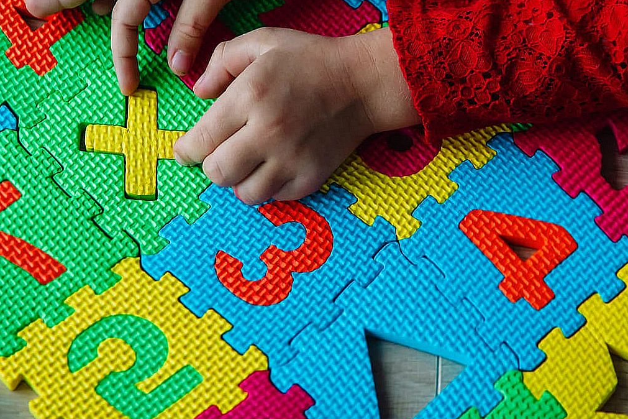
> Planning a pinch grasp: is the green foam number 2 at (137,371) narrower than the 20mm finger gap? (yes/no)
No
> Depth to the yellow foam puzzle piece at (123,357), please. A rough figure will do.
684mm
